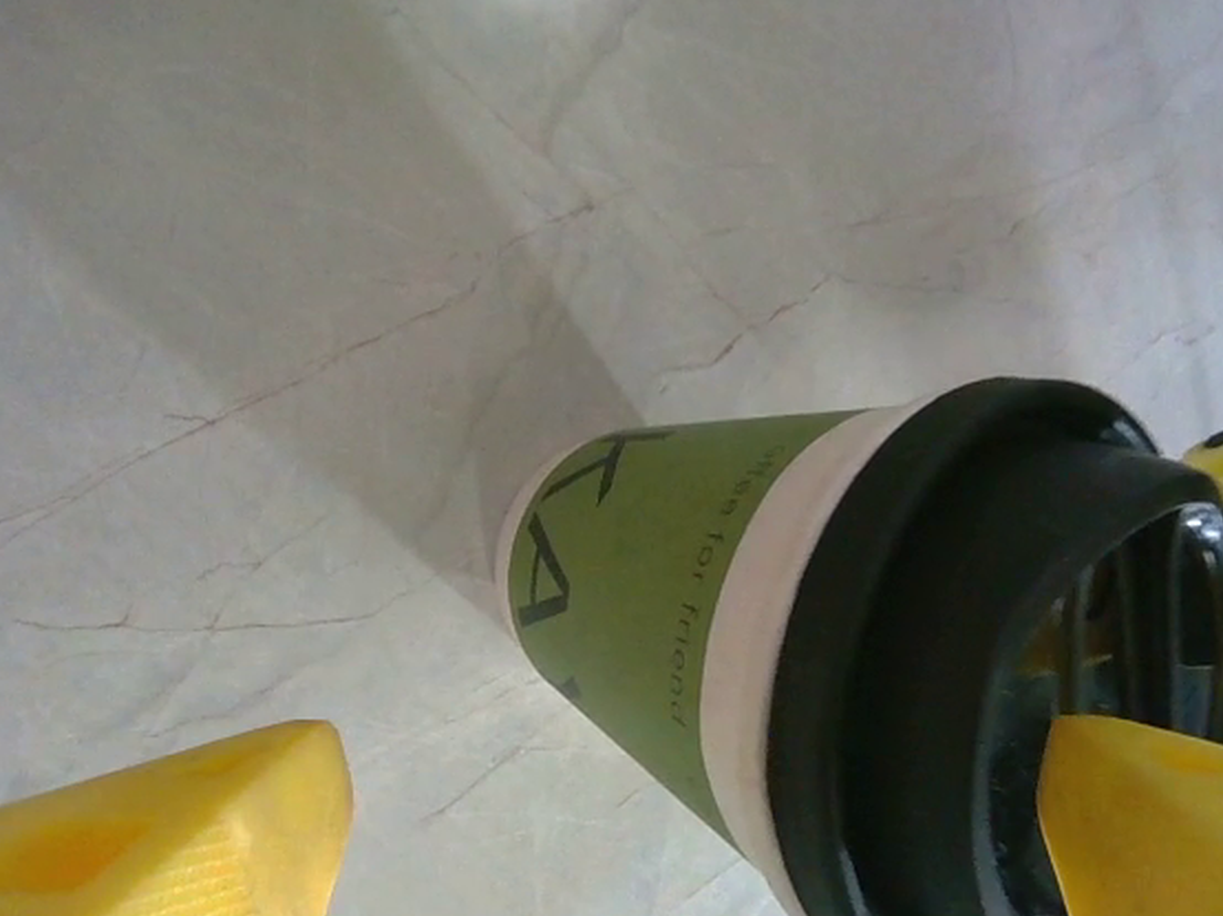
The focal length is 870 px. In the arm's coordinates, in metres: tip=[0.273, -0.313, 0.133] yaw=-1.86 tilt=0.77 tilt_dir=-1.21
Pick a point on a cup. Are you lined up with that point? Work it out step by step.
Cup: pixel (698, 614)
Going straight down, the gripper lands at: (363, 600)
Offset right in the picture ≈ 0.019 m
Offset up in the picture ≈ 0.010 m
Picture right, in the arm's axes = (cos(yaw), sin(yaw)) = (cos(-1.86), sin(-1.86)) = (-0.285, -0.958)
Picture up, in the arm's axes = (-sin(yaw), cos(yaw)) = (0.958, -0.285)
Move = offset right × picture right + offset up × picture up = 0.019 × (-0.285, -0.958) + 0.010 × (0.958, -0.285) = (0.004, -0.021) m
Target = tip + move = (0.273, -0.313) + (0.004, -0.021) = (0.277, -0.334) m
Length of the move = √(0.004² + (-0.021)²) = 0.021 m
Lined up (within 0.02 m)? 0.021 ≥ 0.02, so no
